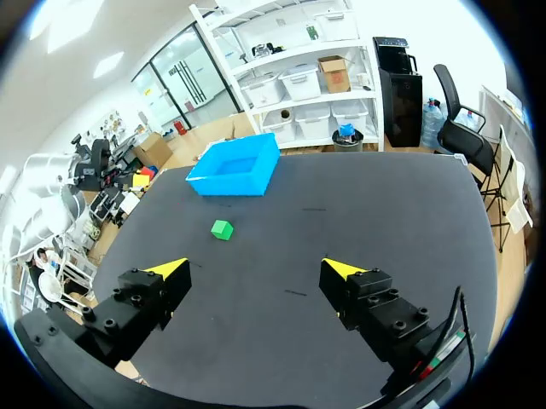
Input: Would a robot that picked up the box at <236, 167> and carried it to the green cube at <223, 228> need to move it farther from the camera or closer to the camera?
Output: closer
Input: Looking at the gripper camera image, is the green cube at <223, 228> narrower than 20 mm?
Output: no
